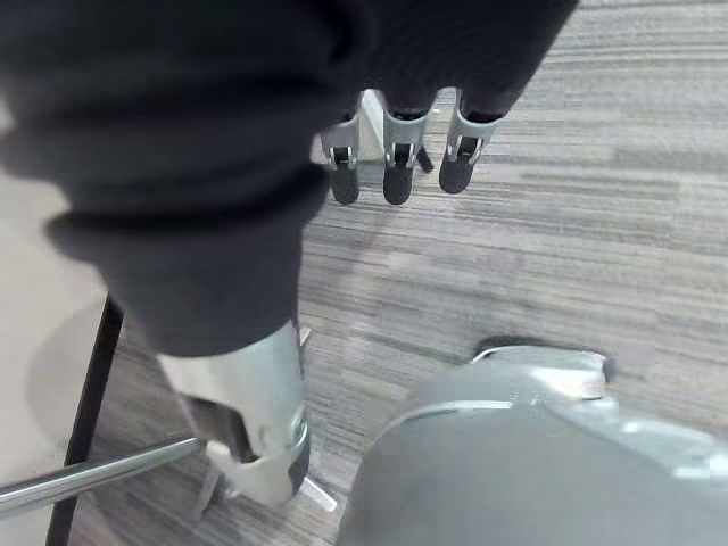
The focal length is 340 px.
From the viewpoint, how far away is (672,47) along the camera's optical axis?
53.2 centimetres

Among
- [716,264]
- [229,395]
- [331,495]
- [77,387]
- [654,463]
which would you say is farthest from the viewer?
[77,387]

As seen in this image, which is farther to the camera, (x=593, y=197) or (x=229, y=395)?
(x=593, y=197)

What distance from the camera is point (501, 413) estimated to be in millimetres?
152

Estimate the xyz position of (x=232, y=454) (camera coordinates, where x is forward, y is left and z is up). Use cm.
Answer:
(6.6, 2.3, -3.2)

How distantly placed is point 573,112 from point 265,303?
2.331ft

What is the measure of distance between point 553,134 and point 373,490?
65.7 cm

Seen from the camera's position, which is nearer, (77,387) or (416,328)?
(416,328)

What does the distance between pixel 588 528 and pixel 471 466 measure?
65 millimetres

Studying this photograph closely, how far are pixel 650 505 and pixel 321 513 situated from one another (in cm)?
63.6

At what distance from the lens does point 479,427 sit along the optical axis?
134 mm

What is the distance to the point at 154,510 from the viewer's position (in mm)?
763

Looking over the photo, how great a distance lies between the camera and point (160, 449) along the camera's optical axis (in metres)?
0.534

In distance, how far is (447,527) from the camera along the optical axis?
135 mm

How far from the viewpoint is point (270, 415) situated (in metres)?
0.064

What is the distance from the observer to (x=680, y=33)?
0.530m

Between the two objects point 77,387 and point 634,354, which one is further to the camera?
point 77,387

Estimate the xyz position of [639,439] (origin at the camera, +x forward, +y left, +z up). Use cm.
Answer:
(16.6, -14.0, -7.6)

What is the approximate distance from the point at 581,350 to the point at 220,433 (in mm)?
589

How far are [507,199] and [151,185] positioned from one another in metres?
0.643

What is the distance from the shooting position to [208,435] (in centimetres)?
6.4

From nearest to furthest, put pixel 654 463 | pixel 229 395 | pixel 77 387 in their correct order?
pixel 229 395 < pixel 654 463 < pixel 77 387

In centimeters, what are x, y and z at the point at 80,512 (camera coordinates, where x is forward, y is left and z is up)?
(84.5, 66.8, -56.5)
